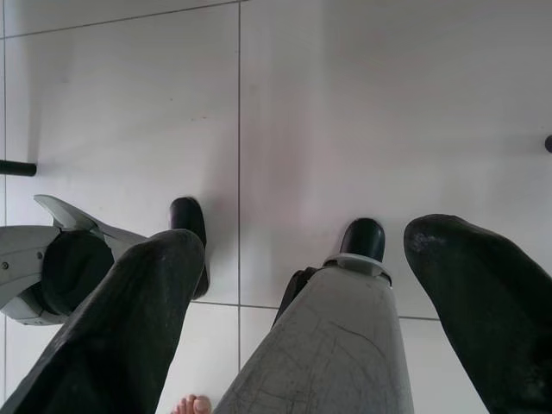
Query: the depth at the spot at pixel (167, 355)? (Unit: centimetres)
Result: about 7.9 centimetres
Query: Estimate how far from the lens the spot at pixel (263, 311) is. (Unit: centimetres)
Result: about 63.7 centimetres
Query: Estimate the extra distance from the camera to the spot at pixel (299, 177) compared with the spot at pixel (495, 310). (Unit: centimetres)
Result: about 55.1 centimetres
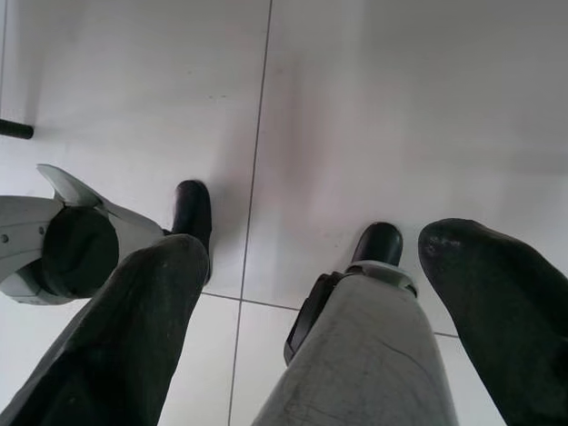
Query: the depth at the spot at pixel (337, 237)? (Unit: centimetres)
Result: about 60.2 centimetres
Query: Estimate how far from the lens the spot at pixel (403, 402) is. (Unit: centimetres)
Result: about 10.8 centimetres
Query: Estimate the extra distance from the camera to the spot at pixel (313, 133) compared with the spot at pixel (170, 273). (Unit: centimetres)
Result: about 52.2 centimetres
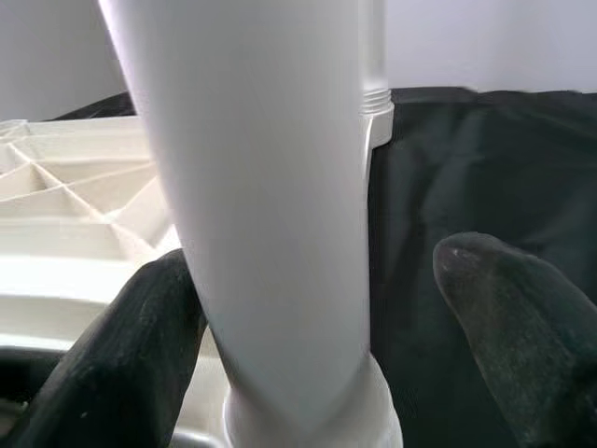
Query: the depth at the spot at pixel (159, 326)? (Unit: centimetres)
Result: about 6.5 centimetres
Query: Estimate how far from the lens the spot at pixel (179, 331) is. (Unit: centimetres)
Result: about 6.9 centimetres
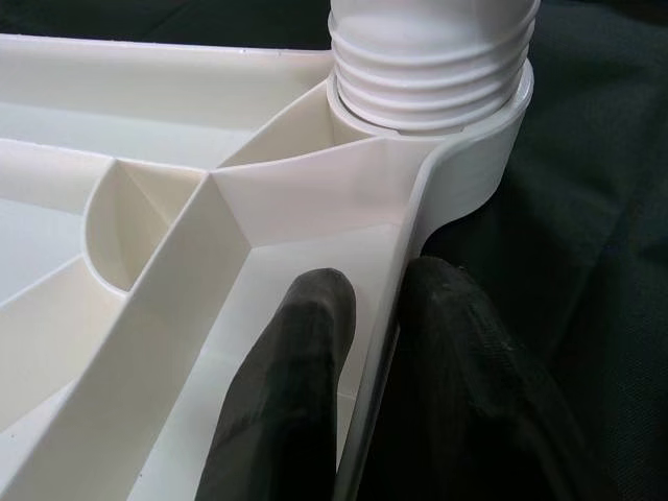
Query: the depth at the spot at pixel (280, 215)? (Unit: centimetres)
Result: about 13.5 centimetres
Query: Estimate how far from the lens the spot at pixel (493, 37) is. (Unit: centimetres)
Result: about 9.2 centimetres
